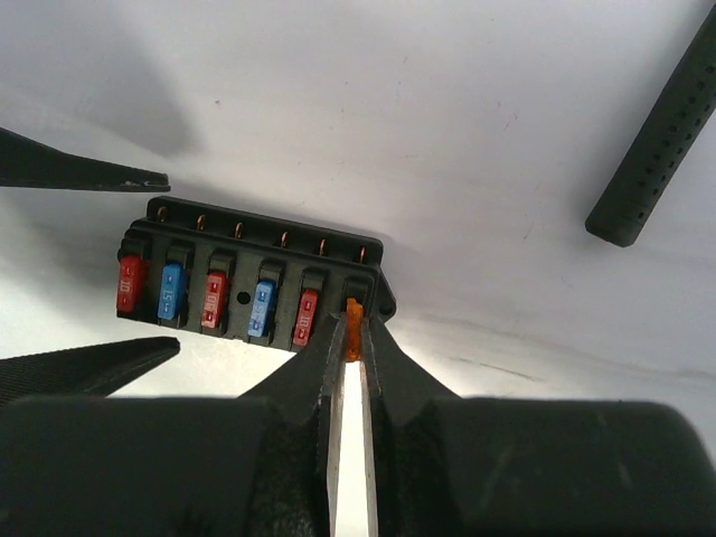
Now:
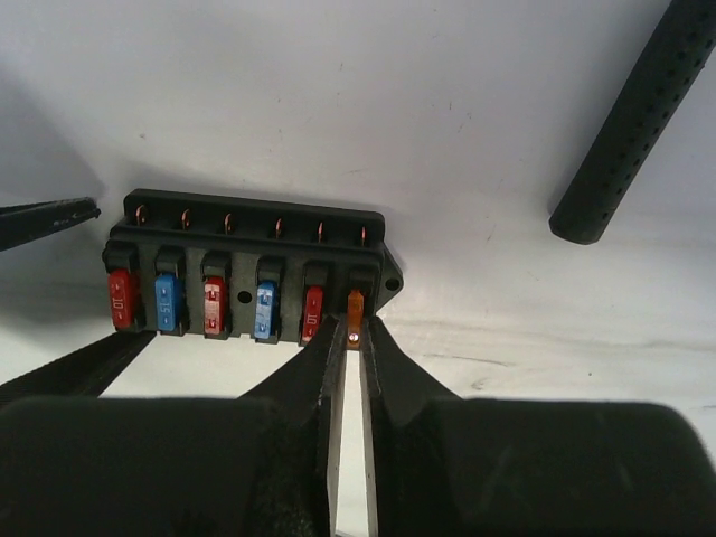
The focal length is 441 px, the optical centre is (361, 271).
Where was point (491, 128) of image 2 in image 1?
[533, 127]
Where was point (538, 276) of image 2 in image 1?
[571, 283]
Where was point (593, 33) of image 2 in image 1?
[629, 48]
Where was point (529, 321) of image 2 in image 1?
[560, 332]
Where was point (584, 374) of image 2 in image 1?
hidden
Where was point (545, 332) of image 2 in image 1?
[576, 346]
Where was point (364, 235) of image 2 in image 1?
moved
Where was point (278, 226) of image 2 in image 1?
moved
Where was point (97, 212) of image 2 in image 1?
moved
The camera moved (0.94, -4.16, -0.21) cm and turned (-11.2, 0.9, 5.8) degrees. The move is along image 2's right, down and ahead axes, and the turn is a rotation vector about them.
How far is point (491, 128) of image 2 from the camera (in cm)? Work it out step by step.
Match in image 1: (533, 127)
Lens distortion: small
Corrected for the turn = (533, 127) rotated by (11.2, -0.9, -5.8) degrees = (519, 6)
Parallax in y = 6 - 128 = -122 px
Pixels from centre = 6 - 271 = -265 px
Depth = (focal length × move down - pixels from centre × move ahead) / parallax = (441 × (-4.16) - (-265) × (-0.21)) / (-122) = (-1834.56 - 55.65) / (-122) = -1890.21 / (-122) = 15.5 cm
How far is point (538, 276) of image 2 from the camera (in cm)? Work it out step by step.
Match in image 1: (571, 283)
Lens distortion: small
Corrected for the turn = (571, 283) rotated by (11.2, -0.9, -5.8) degrees = (562, 175)
Parallax in y = 175 - 276 = -101 px
Pixels from centre = 175 - 271 = -96 px
Depth = (focal length × move down - pixels from centre × move ahead) / parallax = (441 × (-4.16) - (-96) × (-0.21)) / (-101) = (-1834.56 - 20.16) / (-101) = -1854.72 / (-101) = 18.4 cm
